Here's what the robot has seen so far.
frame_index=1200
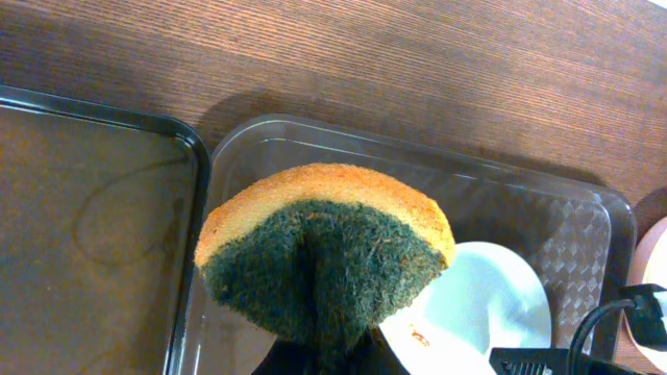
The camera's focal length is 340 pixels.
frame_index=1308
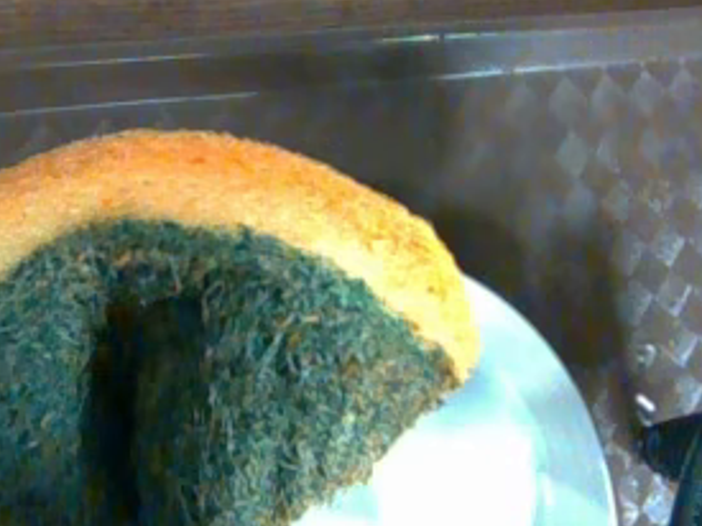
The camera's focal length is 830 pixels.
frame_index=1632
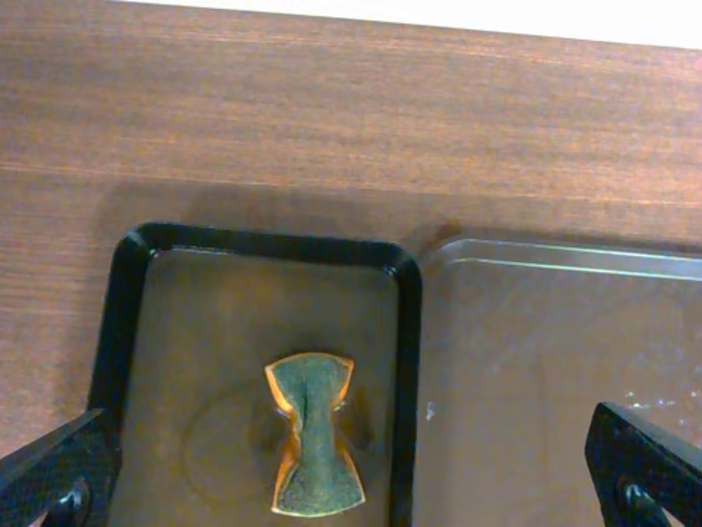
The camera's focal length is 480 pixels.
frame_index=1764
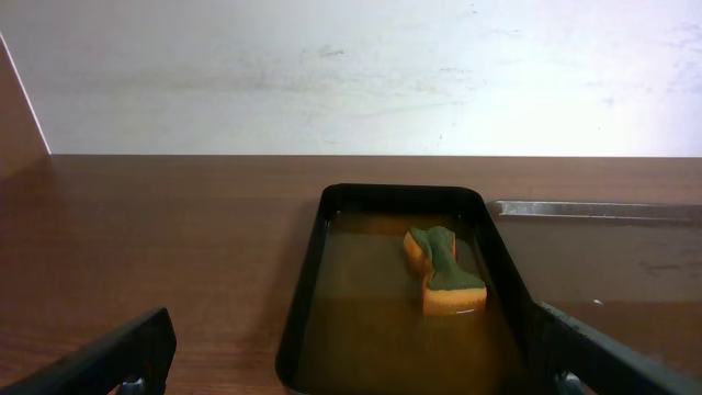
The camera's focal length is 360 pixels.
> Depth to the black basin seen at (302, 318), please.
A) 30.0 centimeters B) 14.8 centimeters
A
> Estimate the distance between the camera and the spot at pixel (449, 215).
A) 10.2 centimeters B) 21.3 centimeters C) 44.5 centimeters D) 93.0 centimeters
C
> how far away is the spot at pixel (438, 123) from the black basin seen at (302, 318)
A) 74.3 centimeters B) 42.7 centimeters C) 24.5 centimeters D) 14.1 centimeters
B
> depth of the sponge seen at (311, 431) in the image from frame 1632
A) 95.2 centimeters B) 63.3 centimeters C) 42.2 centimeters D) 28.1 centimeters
D
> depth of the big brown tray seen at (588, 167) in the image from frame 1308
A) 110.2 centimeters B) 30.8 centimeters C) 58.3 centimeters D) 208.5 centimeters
B
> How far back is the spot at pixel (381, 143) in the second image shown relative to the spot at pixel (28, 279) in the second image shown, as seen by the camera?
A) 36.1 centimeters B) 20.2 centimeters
B
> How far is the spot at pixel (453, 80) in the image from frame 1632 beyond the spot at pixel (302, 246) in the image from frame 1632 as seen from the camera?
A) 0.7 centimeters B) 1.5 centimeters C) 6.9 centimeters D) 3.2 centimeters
C
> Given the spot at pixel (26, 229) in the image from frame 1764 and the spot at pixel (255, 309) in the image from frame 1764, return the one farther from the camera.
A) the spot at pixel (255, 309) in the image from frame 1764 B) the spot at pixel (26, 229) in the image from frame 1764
B
